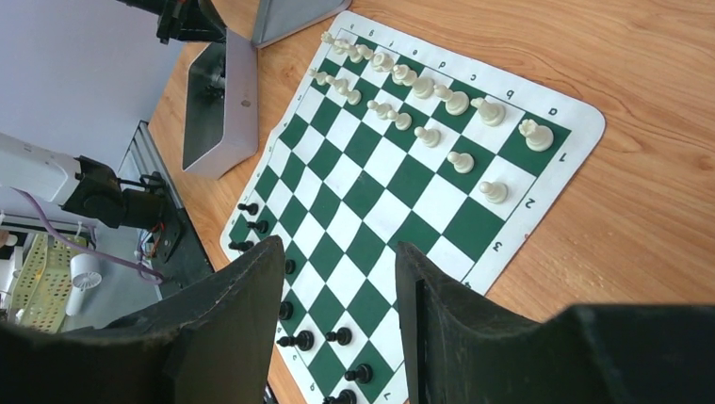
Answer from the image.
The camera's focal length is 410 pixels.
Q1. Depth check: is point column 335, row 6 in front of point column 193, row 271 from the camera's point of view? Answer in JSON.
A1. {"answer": true}

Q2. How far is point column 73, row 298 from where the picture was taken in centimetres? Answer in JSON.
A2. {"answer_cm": 85.5}

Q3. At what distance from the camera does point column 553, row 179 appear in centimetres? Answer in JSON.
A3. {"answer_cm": 27.1}

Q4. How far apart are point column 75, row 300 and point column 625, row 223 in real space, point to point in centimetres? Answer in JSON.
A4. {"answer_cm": 100.1}

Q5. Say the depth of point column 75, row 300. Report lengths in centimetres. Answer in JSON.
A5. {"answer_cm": 85.5}

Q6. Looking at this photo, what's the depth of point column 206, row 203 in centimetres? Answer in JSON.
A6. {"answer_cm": 59.9}

